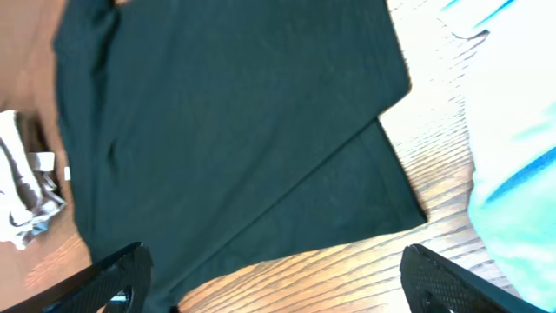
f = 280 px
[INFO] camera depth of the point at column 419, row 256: 8.3 centimeters.
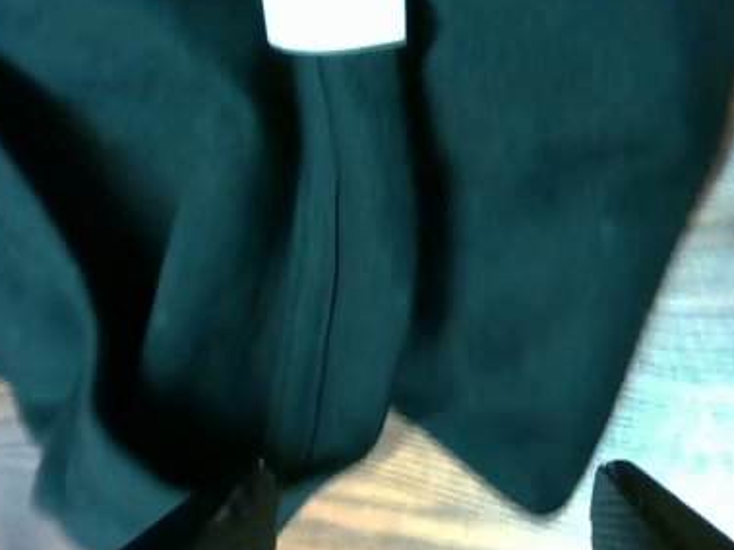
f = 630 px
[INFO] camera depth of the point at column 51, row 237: 13.0 centimeters.
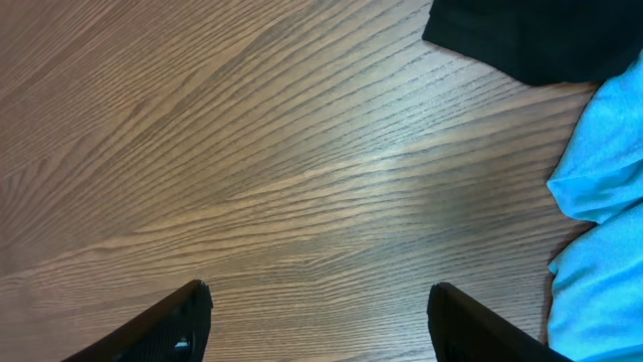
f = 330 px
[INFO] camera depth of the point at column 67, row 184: 39.0 centimeters.
